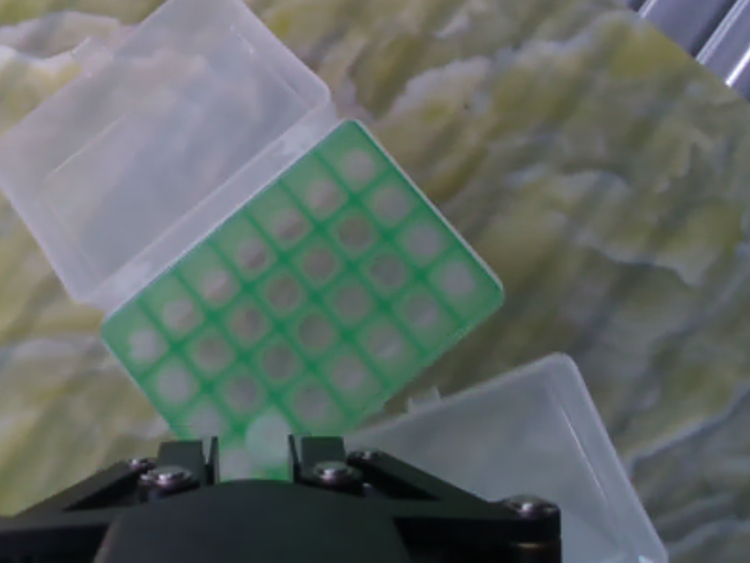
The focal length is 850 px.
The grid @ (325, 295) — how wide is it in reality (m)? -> 0.086 m
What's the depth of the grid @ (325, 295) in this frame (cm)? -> 30.6 cm
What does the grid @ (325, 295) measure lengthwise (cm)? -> 12.2 cm
